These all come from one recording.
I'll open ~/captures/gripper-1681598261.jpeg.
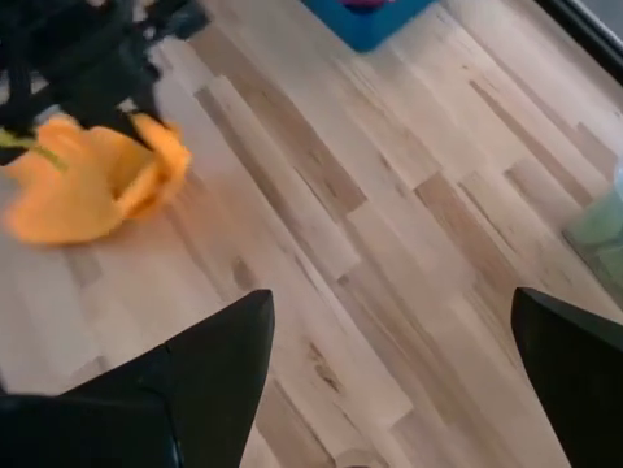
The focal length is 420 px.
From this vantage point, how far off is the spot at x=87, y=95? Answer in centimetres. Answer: 29.8cm
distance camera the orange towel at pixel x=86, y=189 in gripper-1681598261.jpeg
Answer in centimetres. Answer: 45.3cm
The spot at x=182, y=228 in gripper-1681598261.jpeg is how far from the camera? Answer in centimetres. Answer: 47.1cm
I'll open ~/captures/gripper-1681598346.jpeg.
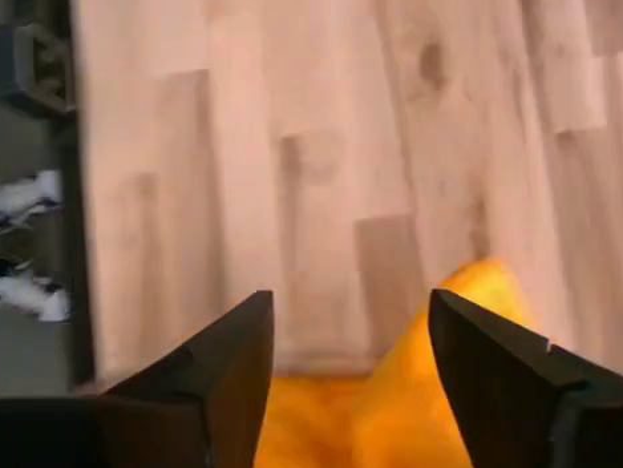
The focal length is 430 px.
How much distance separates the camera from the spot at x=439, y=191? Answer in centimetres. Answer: 29.0cm
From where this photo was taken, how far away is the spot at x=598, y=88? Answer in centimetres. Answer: 28.8cm
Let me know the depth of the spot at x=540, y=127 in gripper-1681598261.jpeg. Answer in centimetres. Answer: 44.8cm
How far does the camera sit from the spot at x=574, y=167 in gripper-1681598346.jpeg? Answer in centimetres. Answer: 28.5cm
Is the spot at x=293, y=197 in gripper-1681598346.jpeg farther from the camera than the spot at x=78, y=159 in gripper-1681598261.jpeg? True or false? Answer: False
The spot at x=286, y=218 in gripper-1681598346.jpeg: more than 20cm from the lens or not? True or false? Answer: True
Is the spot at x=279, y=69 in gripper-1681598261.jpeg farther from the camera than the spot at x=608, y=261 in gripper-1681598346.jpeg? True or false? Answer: True
